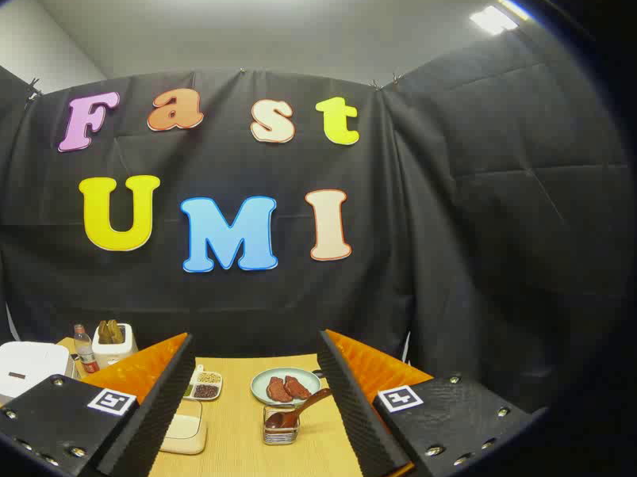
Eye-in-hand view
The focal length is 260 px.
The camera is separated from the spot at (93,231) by 66.3 cm.
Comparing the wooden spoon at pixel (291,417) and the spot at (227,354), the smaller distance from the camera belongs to the wooden spoon at pixel (291,417).
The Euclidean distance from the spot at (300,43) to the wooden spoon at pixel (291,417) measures 255.1 cm.
